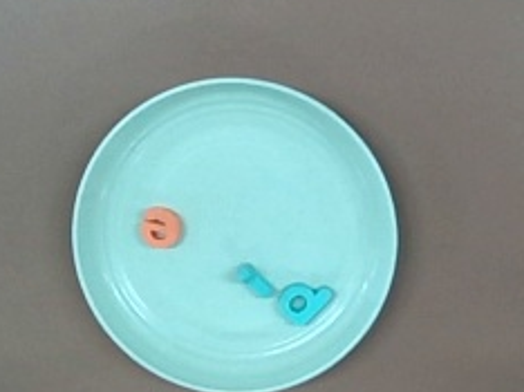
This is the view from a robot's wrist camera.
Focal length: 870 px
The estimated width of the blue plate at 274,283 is 19.8 cm.
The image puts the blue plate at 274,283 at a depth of 55.4 cm.
